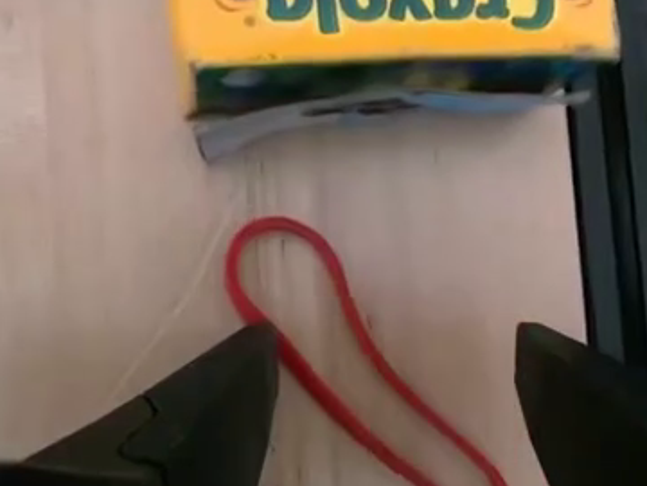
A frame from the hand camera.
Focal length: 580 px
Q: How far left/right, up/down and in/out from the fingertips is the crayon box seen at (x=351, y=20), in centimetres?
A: Left by 0.9 cm, up by 5.8 cm, back by 0.6 cm.
